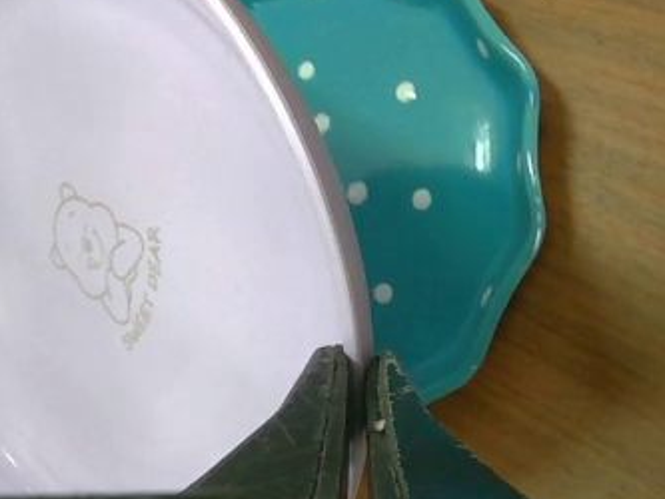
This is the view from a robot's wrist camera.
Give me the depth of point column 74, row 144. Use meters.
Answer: About 0.201 m
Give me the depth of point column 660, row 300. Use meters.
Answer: About 0.251 m
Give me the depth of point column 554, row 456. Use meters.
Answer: About 0.262 m
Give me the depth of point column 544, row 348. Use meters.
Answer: About 0.268 m
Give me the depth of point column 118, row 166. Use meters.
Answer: About 0.194 m
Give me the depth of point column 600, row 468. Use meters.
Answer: About 0.254 m
